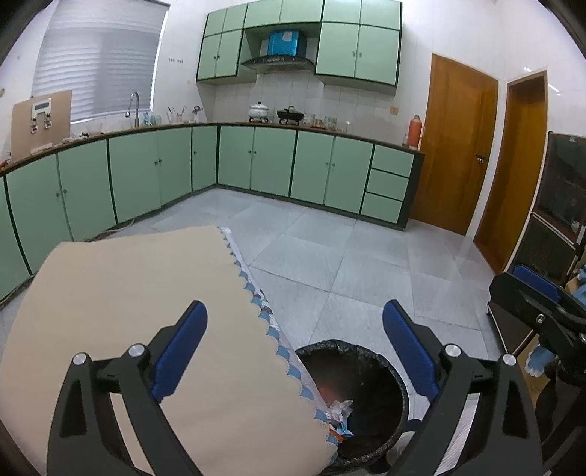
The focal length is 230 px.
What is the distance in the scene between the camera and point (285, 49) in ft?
6.23

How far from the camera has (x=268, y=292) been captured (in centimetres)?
114.3

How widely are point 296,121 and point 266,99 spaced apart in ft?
2.20

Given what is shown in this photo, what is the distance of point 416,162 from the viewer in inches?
68.89

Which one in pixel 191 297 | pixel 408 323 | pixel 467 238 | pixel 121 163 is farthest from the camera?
pixel 467 238

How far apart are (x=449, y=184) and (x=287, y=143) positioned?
1.86m

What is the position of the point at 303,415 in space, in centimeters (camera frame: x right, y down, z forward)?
(1.1, 20.2, 20.7)

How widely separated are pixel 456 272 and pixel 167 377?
1.97 meters

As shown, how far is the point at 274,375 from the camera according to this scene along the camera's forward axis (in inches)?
10.02

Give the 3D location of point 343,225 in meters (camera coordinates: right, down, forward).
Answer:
(0.445, -0.113, 2.009)

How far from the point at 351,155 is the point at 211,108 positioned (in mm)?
2083

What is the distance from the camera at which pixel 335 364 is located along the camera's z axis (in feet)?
1.74

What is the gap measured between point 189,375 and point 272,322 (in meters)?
0.15

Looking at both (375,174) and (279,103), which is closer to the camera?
(375,174)

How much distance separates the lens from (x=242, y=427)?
185mm

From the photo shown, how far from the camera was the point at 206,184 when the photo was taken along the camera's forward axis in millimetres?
2421

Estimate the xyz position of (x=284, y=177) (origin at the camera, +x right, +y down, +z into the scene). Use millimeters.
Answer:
(-81, -602, 2271)

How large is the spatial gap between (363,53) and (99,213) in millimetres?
2596

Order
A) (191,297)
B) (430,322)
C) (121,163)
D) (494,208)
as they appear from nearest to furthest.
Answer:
(191,297) → (430,322) → (121,163) → (494,208)

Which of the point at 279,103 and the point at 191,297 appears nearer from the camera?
the point at 191,297

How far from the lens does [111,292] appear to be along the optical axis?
1.069ft

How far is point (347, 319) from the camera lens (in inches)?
40.24

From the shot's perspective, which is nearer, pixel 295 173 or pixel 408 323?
pixel 408 323
